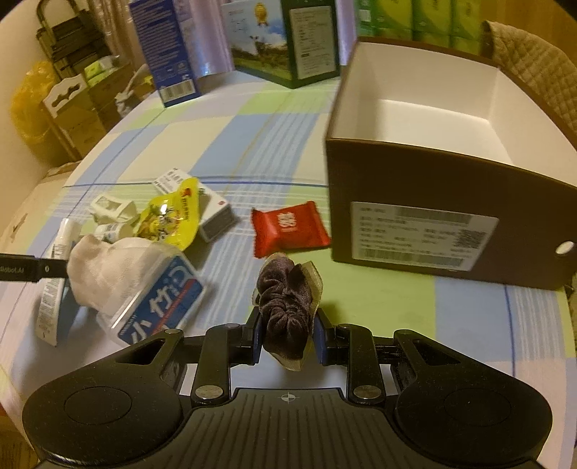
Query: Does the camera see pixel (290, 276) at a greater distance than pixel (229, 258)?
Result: no
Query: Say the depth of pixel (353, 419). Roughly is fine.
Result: 0.05 m
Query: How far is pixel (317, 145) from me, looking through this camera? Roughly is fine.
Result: 0.33 m
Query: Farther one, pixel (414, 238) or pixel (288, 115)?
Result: pixel (288, 115)
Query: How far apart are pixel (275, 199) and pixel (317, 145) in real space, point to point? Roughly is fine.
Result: 0.11 m
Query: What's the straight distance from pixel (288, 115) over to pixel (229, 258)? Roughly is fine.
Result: 0.27 m
